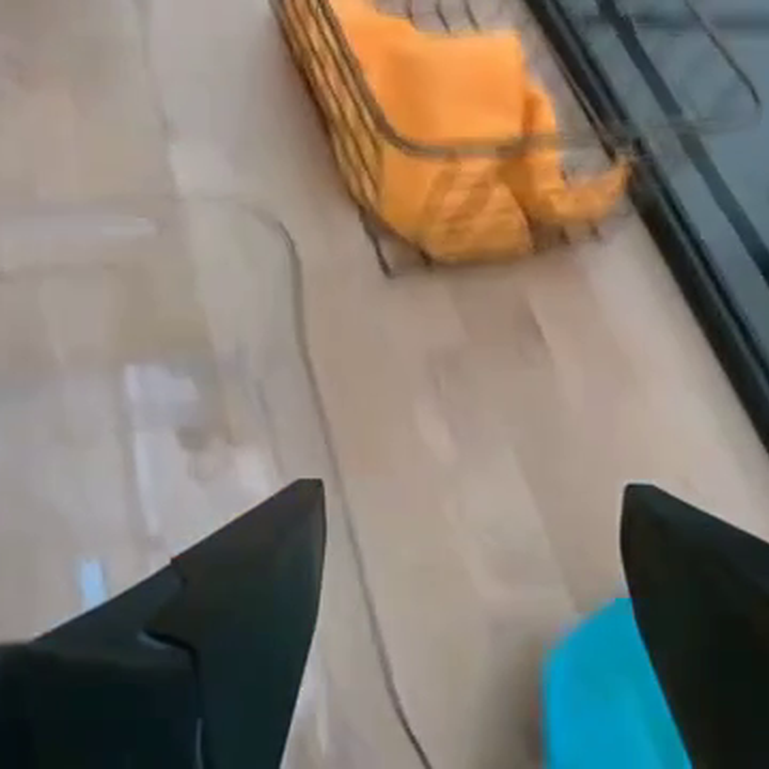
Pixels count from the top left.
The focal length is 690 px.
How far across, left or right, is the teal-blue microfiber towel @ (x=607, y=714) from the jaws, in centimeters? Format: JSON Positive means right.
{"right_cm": 7}
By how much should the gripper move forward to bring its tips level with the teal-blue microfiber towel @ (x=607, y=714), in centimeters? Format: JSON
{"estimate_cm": 12}
